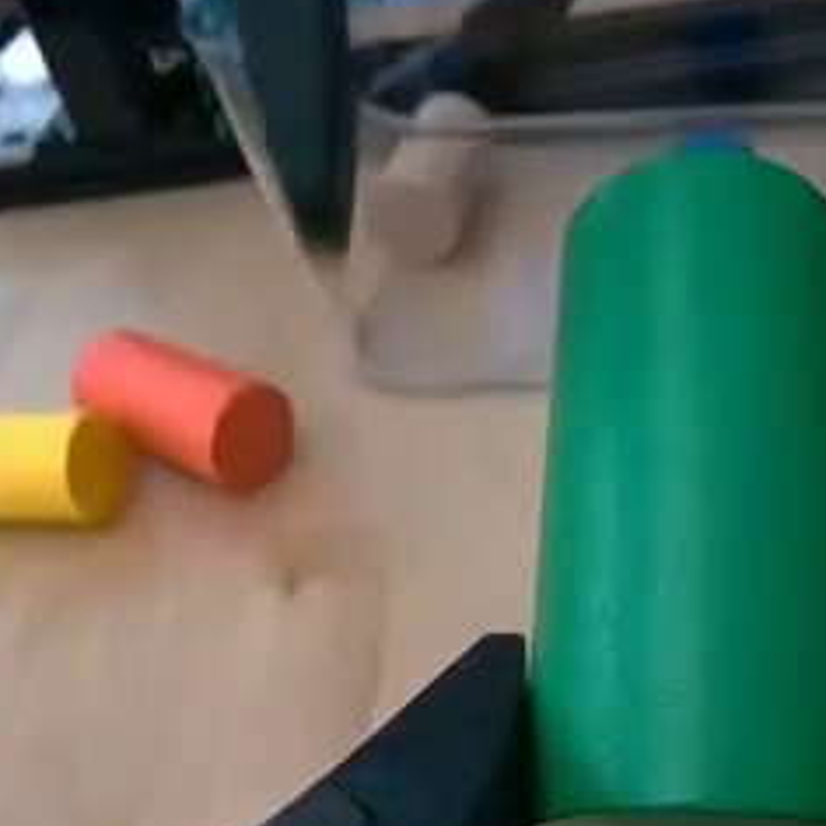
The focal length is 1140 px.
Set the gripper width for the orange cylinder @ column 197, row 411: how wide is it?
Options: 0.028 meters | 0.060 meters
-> 0.028 meters
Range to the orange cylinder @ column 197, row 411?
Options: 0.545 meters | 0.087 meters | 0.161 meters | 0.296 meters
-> 0.296 meters
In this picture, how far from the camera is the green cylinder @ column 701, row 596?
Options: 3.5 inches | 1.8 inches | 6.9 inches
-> 3.5 inches
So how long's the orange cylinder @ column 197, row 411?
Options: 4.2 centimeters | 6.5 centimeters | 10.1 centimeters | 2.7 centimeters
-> 6.5 centimeters
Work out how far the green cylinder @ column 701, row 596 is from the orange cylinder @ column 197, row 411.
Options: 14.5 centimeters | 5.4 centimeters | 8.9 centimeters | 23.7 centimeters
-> 23.7 centimeters
